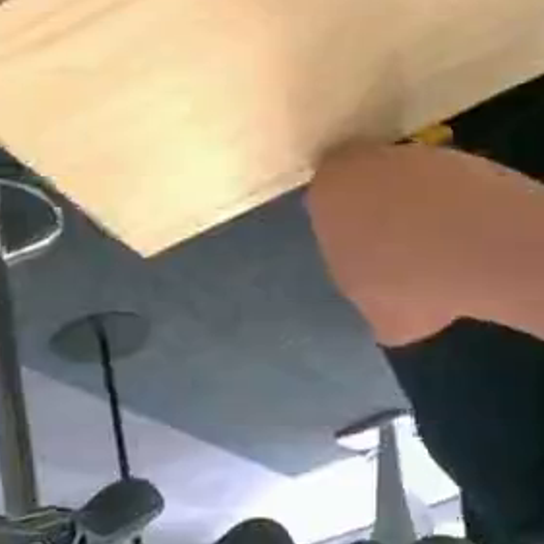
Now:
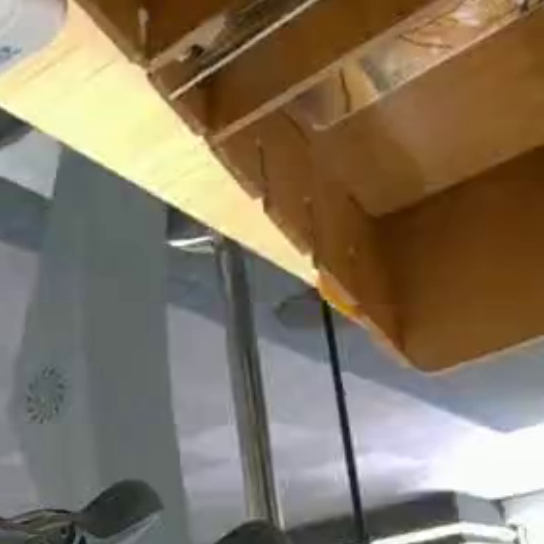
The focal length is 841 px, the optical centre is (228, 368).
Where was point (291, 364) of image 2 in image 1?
[64, 402]
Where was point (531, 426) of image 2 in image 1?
[316, 469]
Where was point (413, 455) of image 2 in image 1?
[204, 504]
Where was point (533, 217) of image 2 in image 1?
out of view
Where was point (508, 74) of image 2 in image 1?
out of view
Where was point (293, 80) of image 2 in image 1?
out of view
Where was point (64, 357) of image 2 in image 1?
out of view
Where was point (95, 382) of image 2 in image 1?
out of view
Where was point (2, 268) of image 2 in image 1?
out of view
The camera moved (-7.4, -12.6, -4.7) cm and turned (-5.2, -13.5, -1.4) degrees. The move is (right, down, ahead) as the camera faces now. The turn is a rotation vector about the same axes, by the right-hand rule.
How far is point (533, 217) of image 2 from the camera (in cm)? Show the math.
In image 1: out of view, so can't triangulate
Depth ≈ 26.6 cm
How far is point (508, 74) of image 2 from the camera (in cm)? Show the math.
In image 1: out of view, so can't triangulate
Depth ≈ 25.2 cm
